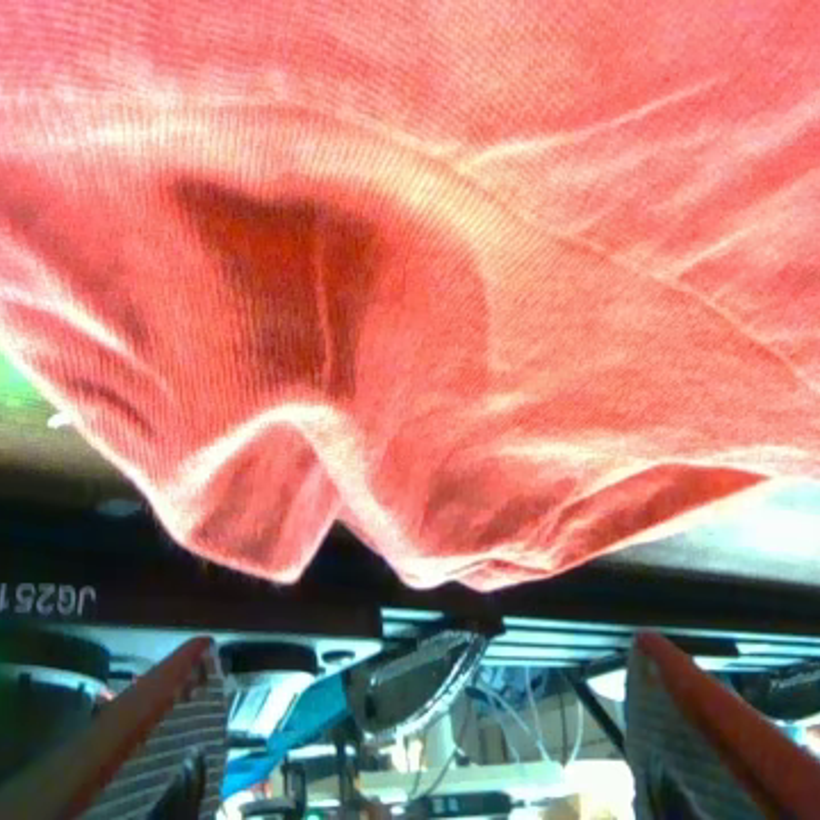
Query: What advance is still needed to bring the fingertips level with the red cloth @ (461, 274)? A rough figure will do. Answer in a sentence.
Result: Measured along the approach axis, the fingertips are short of the red cloth @ (461, 274) by 0.04 metres.
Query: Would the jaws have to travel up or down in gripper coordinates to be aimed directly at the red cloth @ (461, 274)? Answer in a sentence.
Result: In the gripper frame, pointing straight at the red cloth @ (461, 274) requires the gripper to move up.
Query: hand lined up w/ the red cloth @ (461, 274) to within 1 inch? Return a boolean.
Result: false
